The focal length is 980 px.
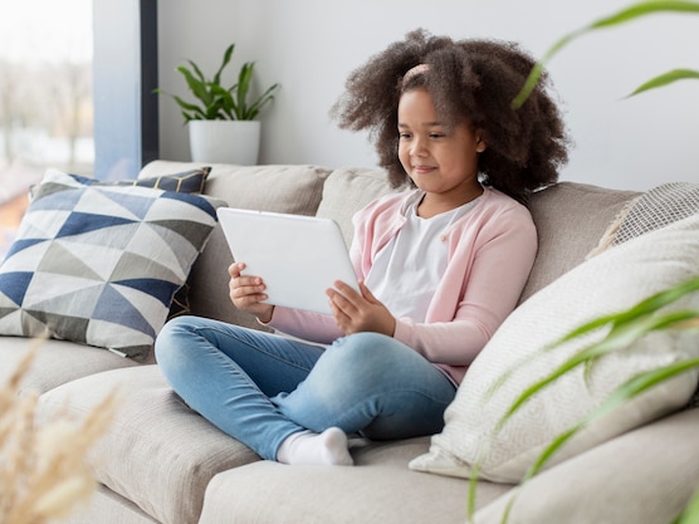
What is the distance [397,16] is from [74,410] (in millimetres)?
1476

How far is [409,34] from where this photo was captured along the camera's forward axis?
2041 millimetres

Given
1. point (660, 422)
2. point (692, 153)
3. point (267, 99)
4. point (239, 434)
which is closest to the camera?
point (660, 422)

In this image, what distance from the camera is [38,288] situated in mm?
2303

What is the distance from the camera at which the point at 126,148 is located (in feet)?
11.3

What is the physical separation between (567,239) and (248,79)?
1.70m

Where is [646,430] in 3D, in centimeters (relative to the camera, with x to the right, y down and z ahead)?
(34, 19, 111)

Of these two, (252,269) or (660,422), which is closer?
(660,422)

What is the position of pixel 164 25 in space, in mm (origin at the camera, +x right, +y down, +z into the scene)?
(-658, -839, 3451)

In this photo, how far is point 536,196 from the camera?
1951 millimetres

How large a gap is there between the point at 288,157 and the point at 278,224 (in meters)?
1.53

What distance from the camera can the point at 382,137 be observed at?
210 cm

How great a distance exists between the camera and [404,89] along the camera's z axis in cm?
196

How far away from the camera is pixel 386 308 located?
1720 millimetres

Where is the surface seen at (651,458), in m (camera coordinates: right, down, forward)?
(0.31, 0.20, 1.02)

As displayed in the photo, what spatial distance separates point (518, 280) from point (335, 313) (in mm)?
364

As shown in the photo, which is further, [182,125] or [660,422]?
[182,125]

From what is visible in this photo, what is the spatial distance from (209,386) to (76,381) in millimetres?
429

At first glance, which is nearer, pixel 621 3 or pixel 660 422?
pixel 660 422

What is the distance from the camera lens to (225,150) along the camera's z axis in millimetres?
3137

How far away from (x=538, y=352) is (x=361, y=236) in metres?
1.25

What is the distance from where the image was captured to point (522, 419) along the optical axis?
4.08ft

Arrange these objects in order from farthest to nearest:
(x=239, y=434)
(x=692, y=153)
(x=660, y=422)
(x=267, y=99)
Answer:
(x=267, y=99) > (x=692, y=153) > (x=239, y=434) > (x=660, y=422)
